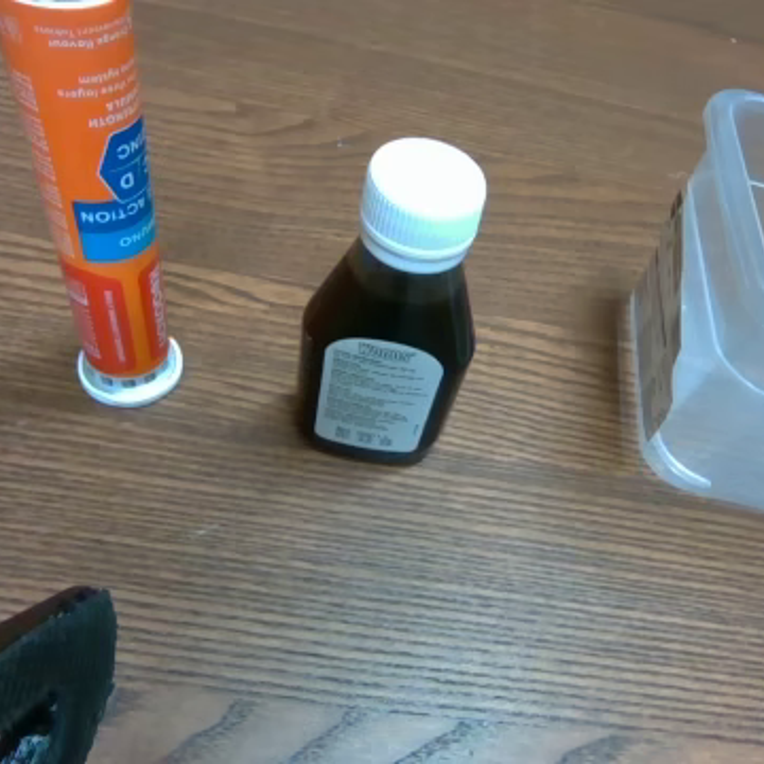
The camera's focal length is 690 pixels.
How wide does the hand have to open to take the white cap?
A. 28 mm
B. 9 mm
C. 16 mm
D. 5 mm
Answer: A
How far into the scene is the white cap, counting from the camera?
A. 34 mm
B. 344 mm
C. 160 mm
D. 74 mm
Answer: C
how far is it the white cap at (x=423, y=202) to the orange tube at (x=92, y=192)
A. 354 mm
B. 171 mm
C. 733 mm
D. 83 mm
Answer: D
